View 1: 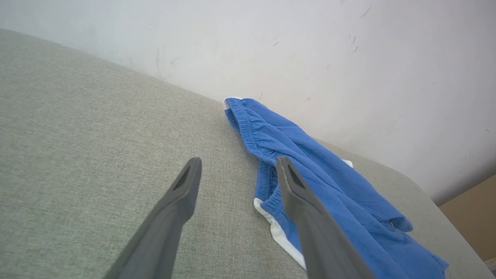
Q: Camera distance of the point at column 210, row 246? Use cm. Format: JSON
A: {"answer_cm": 15.4}
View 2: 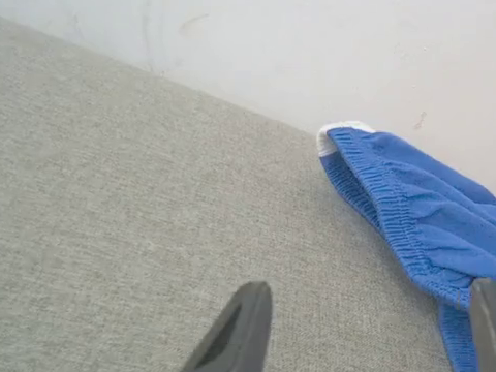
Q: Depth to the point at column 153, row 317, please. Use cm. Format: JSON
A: {"answer_cm": 19.4}
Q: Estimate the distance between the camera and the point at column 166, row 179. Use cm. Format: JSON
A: {"answer_cm": 26.6}
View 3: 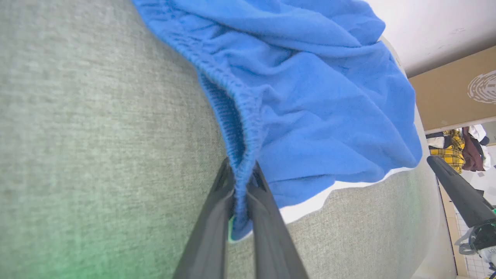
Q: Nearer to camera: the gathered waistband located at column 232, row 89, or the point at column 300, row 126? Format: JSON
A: {"answer": "gathered waistband located at column 232, row 89"}
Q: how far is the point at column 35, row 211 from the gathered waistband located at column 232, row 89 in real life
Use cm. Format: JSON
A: {"answer_cm": 8.6}
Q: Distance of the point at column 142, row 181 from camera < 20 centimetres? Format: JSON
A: {"answer": true}
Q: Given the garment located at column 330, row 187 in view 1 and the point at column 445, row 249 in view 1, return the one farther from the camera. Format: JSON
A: {"answer": "point at column 445, row 249 in view 1"}
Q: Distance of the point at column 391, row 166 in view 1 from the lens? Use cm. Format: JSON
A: {"answer_cm": 74.0}
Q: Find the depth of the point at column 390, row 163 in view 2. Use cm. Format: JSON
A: {"answer_cm": 26.6}
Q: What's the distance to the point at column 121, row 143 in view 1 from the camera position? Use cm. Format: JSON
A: {"answer_cm": 19.1}
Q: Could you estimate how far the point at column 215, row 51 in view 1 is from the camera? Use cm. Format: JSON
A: {"answer_cm": 44.3}
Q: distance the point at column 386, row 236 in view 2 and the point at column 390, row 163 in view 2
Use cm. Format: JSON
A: {"answer_cm": 4.8}
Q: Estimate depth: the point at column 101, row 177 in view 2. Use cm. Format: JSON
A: {"answer_cm": 25.4}
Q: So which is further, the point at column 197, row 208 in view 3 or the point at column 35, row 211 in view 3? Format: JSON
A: {"answer": "point at column 197, row 208 in view 3"}
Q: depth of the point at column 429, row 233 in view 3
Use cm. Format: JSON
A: {"answer_cm": 27.4}
